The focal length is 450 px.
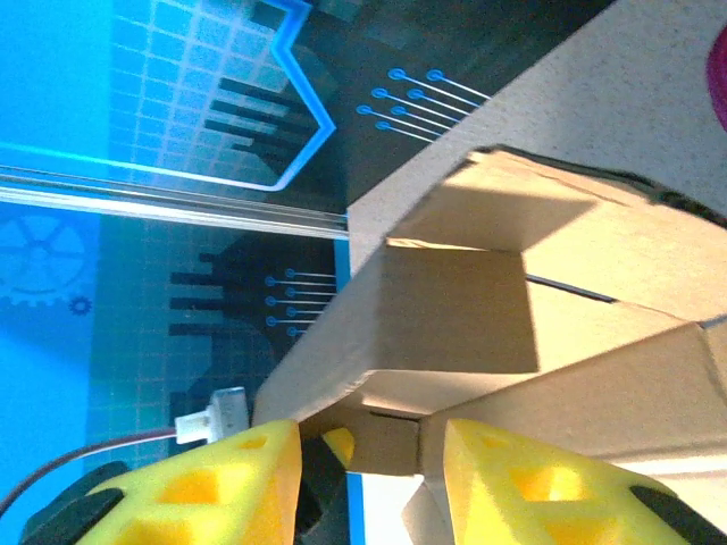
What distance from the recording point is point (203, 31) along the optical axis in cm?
42.1

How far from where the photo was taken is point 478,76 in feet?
1.637

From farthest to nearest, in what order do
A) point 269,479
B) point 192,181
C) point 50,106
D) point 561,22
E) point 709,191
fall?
point 192,181 → point 50,106 → point 561,22 → point 709,191 → point 269,479

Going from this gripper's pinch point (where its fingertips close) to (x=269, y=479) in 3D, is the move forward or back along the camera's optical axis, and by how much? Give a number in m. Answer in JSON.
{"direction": "back", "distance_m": 0.025}

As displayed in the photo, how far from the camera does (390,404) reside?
1.238 feet

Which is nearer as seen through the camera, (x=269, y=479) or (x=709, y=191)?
(x=269, y=479)

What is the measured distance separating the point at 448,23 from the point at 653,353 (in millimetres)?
356

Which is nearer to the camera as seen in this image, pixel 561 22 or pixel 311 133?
pixel 561 22

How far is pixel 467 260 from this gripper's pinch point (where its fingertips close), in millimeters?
75

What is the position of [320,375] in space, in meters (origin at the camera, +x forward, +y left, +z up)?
(0.186, 0.018, -0.041)

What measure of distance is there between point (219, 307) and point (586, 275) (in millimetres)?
685

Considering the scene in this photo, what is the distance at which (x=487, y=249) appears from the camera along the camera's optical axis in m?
0.150

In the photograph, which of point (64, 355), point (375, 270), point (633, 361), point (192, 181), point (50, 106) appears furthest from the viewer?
point (192, 181)

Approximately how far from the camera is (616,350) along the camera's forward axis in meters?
0.235

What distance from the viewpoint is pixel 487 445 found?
0.253 feet

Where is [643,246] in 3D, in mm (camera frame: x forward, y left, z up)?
(144, -91, 10)

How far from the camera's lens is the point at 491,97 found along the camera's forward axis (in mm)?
535

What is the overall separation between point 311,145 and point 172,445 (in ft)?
1.633

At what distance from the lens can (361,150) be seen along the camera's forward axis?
25.40 inches

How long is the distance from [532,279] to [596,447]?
0.131m

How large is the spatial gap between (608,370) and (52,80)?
58.5cm

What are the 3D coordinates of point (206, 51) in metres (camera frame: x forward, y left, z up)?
(0.447, 0.161, 0.229)

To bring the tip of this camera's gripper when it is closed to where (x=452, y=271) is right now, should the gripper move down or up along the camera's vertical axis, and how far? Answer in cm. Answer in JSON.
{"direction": "up", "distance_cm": 3.6}

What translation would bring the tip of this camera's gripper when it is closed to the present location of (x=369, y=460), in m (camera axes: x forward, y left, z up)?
(0.296, -0.003, -0.126)

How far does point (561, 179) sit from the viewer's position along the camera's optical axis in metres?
0.116

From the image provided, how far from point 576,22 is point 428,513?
0.481 meters

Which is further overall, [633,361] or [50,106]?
[50,106]
